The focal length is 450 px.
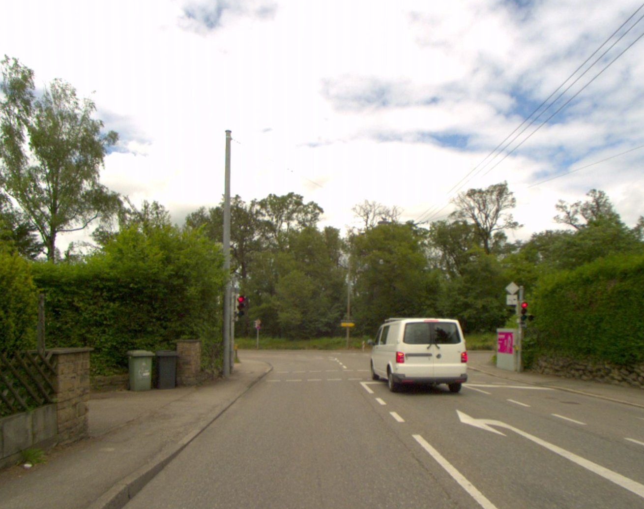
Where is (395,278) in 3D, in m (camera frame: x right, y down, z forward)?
(7.78, 2.74, 48.75)

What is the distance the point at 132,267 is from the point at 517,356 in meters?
16.3

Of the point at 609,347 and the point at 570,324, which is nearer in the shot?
the point at 609,347

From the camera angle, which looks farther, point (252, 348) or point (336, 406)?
point (252, 348)

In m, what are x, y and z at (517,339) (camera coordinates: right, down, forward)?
(8.61, 3.81, 19.82)

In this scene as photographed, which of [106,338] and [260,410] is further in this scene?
[106,338]

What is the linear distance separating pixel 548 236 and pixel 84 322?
77.5 metres

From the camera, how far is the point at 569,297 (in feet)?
51.2

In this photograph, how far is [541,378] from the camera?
17332 mm

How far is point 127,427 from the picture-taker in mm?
7254

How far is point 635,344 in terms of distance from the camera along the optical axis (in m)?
12.9

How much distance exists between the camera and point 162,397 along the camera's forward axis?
35.4 ft

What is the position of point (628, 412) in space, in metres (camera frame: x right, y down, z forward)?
(6.95, 3.59, 9.98)

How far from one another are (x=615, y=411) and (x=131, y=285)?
40.0 feet

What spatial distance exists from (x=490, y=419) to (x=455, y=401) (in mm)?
2257

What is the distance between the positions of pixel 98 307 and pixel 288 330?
46.7 m

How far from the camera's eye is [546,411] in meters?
9.36

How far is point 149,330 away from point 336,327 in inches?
1607

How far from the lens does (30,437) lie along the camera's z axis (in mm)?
4665

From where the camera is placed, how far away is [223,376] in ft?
48.7

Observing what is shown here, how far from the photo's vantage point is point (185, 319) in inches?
501

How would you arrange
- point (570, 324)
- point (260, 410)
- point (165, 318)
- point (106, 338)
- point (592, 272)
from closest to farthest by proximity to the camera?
point (260, 410) < point (106, 338) < point (165, 318) < point (592, 272) < point (570, 324)

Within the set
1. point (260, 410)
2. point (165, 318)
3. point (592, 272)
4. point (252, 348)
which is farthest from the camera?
point (252, 348)
